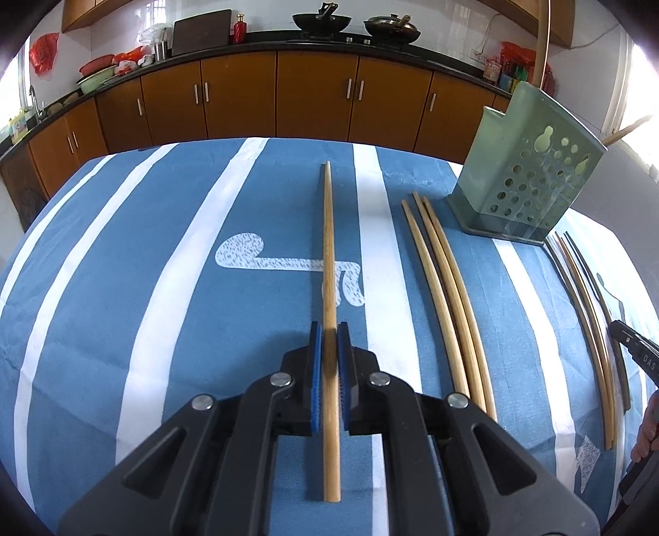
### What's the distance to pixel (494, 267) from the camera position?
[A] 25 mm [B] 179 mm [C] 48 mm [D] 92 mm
[B] 179 mm

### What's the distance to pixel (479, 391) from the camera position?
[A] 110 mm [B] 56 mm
[A] 110 mm

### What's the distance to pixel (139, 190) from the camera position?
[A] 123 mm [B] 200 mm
[B] 200 mm

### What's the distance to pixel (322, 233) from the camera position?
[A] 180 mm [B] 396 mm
[A] 180 mm

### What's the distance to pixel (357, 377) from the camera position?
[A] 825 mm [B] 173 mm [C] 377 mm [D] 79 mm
[D] 79 mm

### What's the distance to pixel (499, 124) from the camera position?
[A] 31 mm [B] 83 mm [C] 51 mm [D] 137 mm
[D] 137 mm

